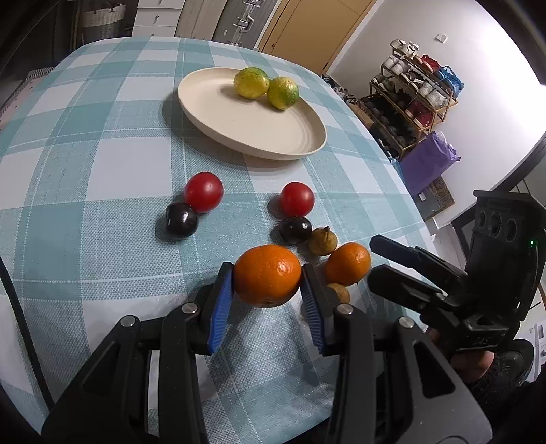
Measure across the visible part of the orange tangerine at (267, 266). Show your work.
Real size ≈ 3.6 cm
Edges: (266, 244), (269, 307)
Size in the image = √((269 − 266)² + (307 − 244)²) = 63 px
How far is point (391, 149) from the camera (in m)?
1.609
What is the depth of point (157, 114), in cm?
21.4
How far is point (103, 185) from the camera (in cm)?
14.5
